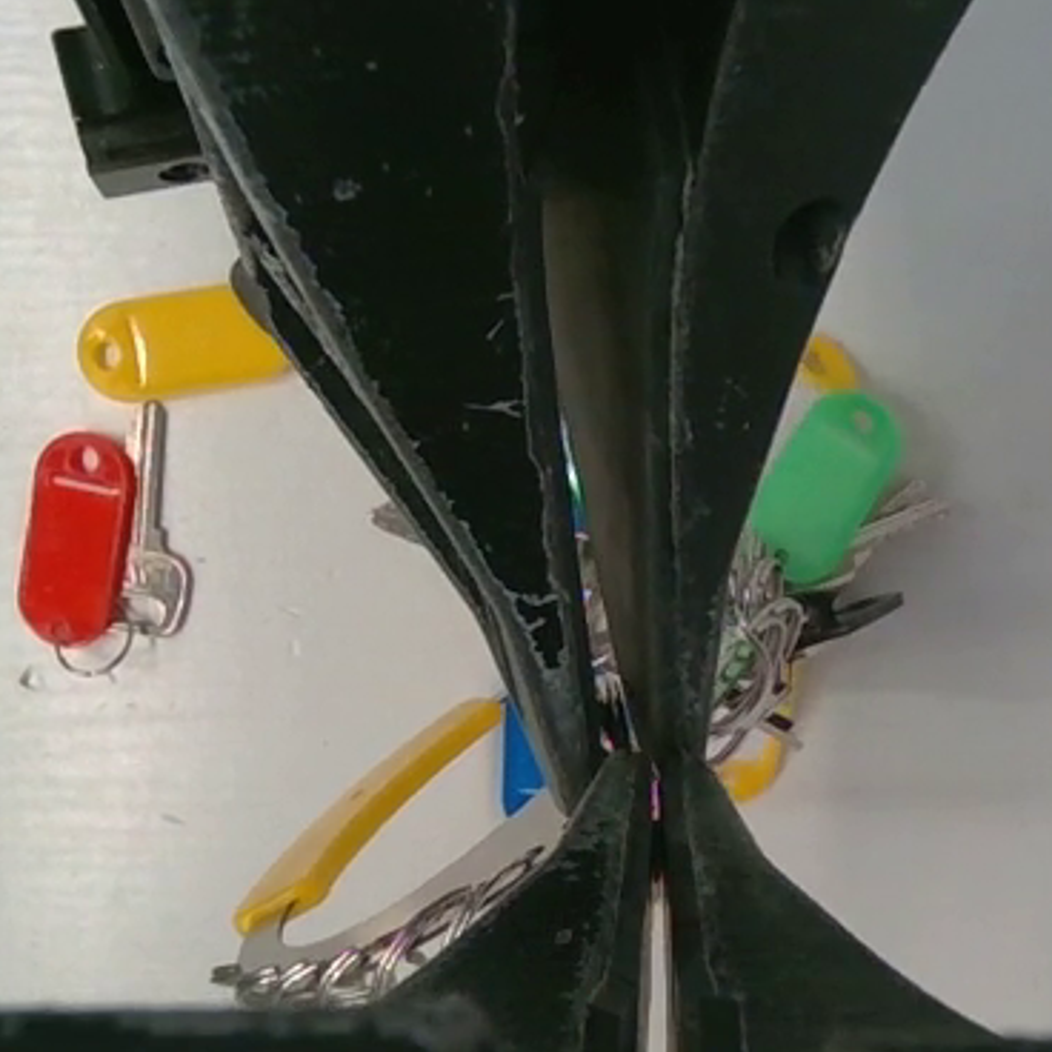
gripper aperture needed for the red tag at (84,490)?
Approx. 22mm
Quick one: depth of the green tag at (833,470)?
Approx. 275mm
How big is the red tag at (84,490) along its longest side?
Approx. 49mm
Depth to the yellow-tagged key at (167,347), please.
Approx. 269mm
